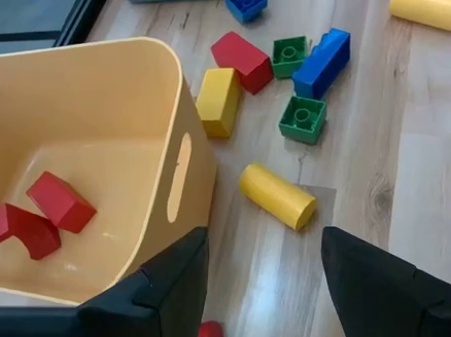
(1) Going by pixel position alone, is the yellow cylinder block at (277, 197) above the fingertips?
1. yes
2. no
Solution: 1
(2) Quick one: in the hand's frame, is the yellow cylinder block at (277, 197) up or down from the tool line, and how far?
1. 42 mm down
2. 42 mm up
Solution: 1
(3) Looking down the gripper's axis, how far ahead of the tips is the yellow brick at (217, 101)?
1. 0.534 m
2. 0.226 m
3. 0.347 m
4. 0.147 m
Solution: 2
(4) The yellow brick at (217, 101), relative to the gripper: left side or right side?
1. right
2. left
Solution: 2
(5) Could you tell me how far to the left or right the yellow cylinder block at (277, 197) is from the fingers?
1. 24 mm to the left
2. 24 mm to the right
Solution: 2
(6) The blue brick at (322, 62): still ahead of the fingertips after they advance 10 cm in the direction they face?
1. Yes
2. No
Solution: 1
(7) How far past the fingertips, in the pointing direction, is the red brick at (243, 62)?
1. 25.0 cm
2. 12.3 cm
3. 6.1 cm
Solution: 1
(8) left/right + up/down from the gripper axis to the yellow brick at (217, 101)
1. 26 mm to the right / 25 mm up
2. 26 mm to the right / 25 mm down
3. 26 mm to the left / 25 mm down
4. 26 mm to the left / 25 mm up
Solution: 4
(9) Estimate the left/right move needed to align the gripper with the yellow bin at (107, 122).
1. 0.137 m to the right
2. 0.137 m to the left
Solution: 2
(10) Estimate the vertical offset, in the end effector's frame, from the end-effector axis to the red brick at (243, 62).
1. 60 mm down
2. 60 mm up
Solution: 2
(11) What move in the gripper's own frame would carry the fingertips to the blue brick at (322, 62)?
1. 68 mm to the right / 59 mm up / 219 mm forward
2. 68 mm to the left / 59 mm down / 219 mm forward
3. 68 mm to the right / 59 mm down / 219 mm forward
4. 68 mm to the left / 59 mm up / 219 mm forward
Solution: 1
